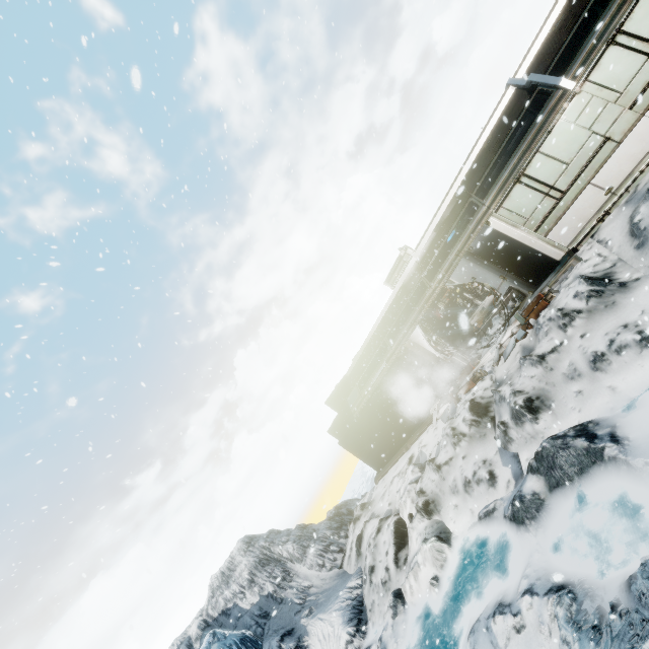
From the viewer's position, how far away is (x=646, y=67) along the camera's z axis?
8.33m

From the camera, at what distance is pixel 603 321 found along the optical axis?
7.67 metres

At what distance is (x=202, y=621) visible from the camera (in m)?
16.9

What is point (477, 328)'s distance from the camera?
17.8m

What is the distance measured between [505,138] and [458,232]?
22.3 feet

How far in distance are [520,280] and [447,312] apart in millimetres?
11472

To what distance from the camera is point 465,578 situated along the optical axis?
834 centimetres

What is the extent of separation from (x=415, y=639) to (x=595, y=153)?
14366 mm

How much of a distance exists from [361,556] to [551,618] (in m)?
10.4

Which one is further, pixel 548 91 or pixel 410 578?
pixel 548 91

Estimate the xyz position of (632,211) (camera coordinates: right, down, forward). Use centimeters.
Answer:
(825, -303, 870)

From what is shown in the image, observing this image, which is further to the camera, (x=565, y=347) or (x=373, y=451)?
(x=373, y=451)

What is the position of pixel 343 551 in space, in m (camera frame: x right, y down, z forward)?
(0.94, 11.31, 16.19)

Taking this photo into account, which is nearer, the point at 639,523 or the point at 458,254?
the point at 639,523

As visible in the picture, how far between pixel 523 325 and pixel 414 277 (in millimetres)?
5900

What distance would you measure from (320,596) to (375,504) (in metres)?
4.51

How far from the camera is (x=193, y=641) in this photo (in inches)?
633

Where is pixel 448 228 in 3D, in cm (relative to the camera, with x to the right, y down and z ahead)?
(530, -409, 1385)

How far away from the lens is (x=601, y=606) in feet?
15.5

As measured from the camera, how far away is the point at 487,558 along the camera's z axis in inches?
316

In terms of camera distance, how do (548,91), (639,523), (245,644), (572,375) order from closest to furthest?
(639,523)
(572,375)
(548,91)
(245,644)

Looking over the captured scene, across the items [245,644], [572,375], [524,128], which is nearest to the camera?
[572,375]

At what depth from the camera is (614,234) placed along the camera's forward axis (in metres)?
9.14
